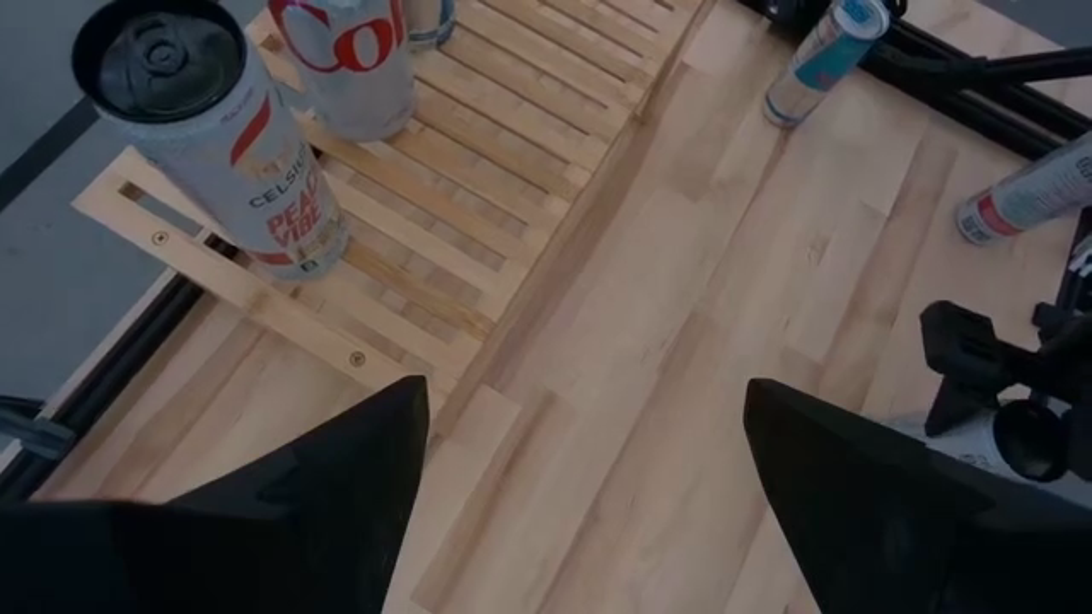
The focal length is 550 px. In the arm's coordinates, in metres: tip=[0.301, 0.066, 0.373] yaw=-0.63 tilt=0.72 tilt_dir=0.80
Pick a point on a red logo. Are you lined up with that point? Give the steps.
Red logo: pixel (388, 28)
Where the gripper would land if lowered vertically: (509, 493)
Gap right in the image ~ -0.079 m
Gap up in the image ~ 0.212 m
Image right, in the arm's axes = (cos(yaw), sin(yaw)) = (cos(-0.63), sin(-0.63)) = (0.808, -0.589)
Image up, in the arm's axes = (-sin(yaw), cos(yaw)) = (0.589, 0.808)
Move = gap right * image right + gap up * image up = -0.079 * (0.808, -0.589) + 0.212 * (0.589, 0.808) = (0.061, 0.218) m
Goal = tip + move = (0.301, 0.066) + (0.061, 0.218) = (0.362, 0.284) m
Distance to move = sqrt(0.061**2 + 0.218**2) = 0.226 m
Lined up (within 0.02 m)? 0.226 >= 0.02, so no
